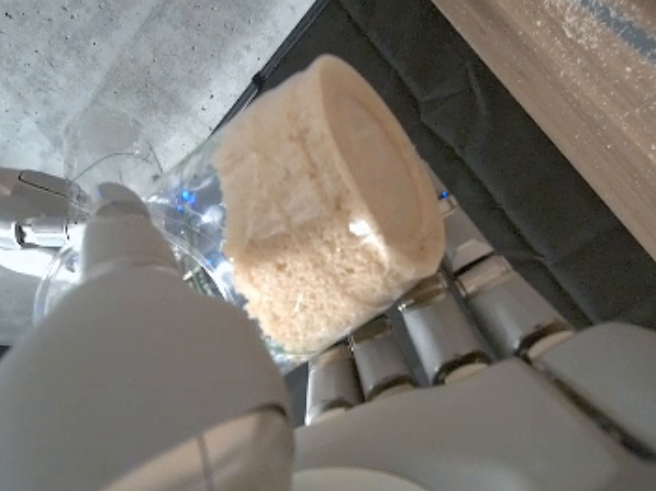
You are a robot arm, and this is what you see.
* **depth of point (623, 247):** 44 cm
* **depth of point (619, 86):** 27 cm
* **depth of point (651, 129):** 27 cm
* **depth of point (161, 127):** 102 cm
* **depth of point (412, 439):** 6 cm
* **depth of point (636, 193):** 36 cm
